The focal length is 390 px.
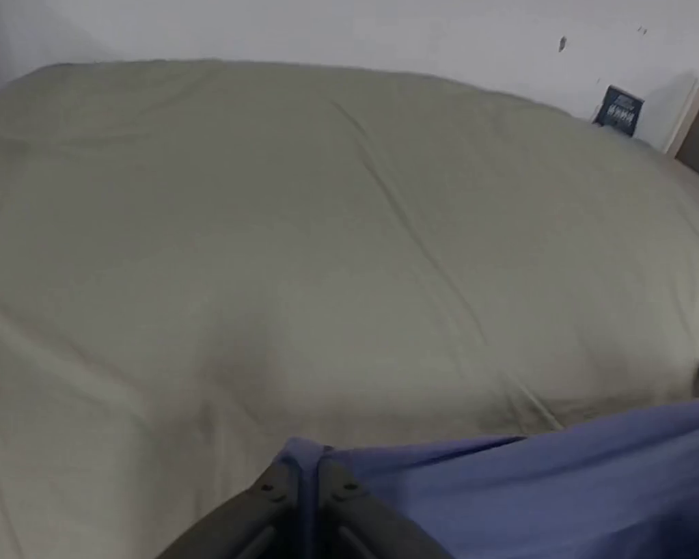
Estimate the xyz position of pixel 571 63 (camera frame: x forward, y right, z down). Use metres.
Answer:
(0.883, 0.637, -0.611)

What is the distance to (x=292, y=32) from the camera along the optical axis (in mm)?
798

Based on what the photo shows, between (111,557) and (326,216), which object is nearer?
(111,557)

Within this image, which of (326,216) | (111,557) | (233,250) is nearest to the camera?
(111,557)

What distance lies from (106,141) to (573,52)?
1137 mm

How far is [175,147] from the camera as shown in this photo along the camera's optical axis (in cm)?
43.1

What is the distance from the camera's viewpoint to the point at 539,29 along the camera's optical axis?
816mm

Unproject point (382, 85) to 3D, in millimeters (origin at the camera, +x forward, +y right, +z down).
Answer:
(715, 73, -386)

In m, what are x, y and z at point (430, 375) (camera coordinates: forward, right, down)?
(0.273, 0.060, 0.069)

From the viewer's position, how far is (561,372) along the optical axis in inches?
11.67

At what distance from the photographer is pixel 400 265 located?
346 millimetres

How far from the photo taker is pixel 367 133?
20.75 inches

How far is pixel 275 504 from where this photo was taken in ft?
0.26

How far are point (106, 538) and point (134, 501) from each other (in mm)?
29

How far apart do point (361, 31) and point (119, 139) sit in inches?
25.55

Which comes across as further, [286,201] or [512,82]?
[512,82]

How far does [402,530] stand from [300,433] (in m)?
0.17

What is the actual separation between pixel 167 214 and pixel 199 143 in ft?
0.49

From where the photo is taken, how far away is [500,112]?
744 millimetres

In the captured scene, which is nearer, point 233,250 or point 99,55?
point 233,250

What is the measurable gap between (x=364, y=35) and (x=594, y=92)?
0.71 m

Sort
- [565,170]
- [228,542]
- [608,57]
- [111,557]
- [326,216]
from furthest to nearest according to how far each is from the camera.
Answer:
[608,57] → [565,170] → [326,216] → [111,557] → [228,542]

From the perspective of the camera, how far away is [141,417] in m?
0.21
